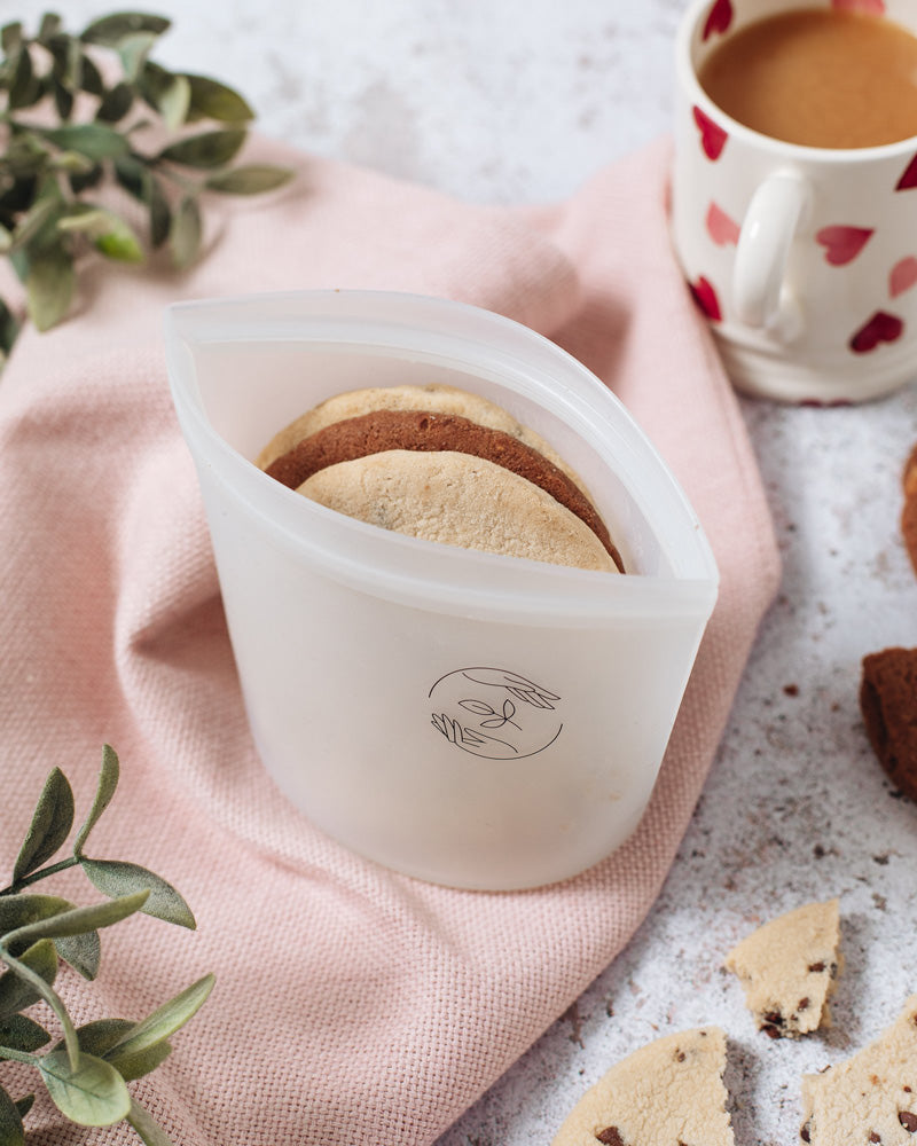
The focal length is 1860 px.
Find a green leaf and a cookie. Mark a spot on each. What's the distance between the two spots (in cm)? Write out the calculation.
Green leaf: at (100, 795), depth ≈ 41.5 cm
Cookie: at (443, 437), depth ≈ 45.1 cm
Gap across the image ≈ 11.3 cm
Depth gap = 45.1 - 41.5 = 3.6 cm
Total distance = √(gap across the image² + depth gap²) = √(11.3² + 3.6²) = 11.9 cm
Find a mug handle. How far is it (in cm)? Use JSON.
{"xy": [769, 252], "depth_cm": 51.5}
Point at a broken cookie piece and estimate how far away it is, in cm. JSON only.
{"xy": [790, 970], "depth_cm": 47.6}
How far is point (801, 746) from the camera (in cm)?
52.3
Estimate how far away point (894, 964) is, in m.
0.484
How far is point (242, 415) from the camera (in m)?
0.480
